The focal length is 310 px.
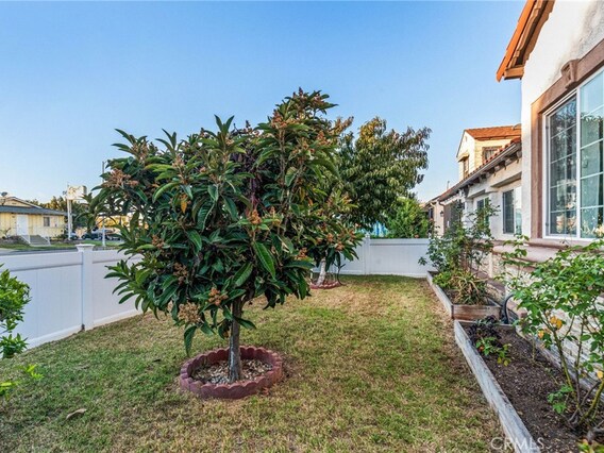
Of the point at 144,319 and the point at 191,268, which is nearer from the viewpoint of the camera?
the point at 191,268

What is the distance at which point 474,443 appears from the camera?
7.47 ft

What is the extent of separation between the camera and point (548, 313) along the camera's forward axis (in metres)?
2.38

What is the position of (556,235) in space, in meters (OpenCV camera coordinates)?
(3.50, 0.12, 4.22)

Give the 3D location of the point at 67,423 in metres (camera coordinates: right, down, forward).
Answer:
(-1.98, 1.66, 2.65)

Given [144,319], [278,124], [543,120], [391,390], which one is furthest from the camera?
[144,319]

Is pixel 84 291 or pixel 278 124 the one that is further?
pixel 84 291

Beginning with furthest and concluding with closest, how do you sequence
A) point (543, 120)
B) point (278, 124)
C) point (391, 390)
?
point (543, 120), point (391, 390), point (278, 124)

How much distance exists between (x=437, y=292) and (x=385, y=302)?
1.33 meters

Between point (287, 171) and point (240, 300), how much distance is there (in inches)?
54.5

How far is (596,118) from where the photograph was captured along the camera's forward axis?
3482 mm

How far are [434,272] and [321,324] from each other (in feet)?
18.3

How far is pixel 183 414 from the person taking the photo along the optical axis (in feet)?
9.08

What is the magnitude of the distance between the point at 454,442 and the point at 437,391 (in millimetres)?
791

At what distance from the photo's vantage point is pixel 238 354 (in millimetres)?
3354

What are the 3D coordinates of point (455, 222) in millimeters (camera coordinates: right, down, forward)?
(3531, -89, 7088)

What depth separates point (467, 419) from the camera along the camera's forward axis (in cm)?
259

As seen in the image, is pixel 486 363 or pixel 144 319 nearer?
pixel 486 363

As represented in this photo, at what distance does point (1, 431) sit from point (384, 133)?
10021mm

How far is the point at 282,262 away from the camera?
2.88 meters

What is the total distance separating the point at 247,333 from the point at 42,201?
5876 centimetres

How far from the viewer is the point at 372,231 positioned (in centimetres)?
1064

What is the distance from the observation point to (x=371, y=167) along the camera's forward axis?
9.34m
